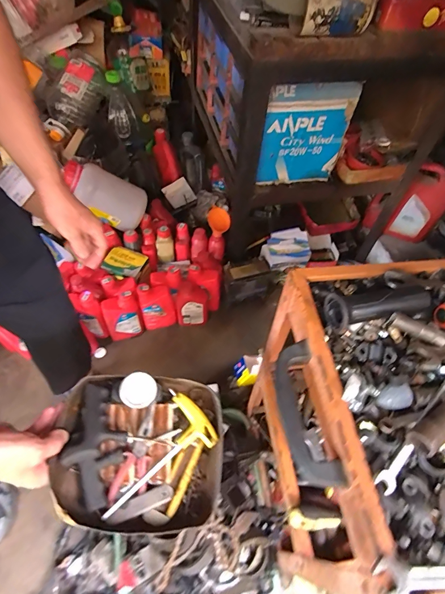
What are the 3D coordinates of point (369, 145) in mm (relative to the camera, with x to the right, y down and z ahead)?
(451, -465, 1043)

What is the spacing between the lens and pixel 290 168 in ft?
3.48

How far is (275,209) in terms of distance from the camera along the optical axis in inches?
61.27

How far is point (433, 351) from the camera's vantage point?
38.5 cm

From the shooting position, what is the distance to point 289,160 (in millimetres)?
1037

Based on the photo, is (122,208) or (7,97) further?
(122,208)

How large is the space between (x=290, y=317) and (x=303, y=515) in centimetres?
32.5

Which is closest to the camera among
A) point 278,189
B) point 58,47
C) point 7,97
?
point 7,97

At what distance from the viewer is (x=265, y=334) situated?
135.3 cm

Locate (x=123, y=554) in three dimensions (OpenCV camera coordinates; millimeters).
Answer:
(-224, 583, 769)

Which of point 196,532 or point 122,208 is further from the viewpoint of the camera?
point 122,208

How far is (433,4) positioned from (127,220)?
3.358 ft

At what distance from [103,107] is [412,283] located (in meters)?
1.72

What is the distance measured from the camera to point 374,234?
147.6 centimetres

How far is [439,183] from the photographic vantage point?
1.23 meters

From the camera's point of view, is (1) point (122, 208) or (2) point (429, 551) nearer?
(2) point (429, 551)

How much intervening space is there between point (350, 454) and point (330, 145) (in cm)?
92.3

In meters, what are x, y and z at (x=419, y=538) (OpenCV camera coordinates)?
(0.175, 0.214, 0.302)

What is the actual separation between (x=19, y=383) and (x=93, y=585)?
673mm

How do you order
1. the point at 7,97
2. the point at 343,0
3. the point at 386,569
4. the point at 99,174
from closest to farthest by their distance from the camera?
the point at 386,569 < the point at 7,97 < the point at 343,0 < the point at 99,174

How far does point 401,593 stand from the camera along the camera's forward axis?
0.27 meters

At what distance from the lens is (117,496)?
17.80 inches

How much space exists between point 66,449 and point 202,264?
2.725ft
